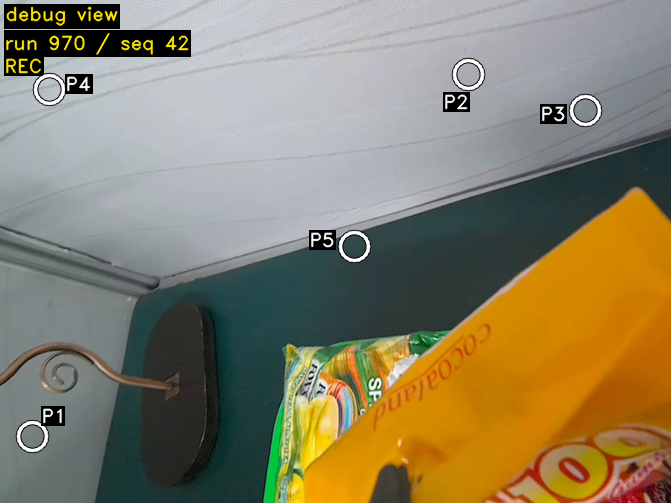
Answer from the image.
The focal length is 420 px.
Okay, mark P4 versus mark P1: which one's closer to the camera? mark P4
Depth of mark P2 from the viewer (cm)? 30.7
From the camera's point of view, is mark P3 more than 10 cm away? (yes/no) yes
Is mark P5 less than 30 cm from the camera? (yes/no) no
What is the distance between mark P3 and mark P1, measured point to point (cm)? 75.5
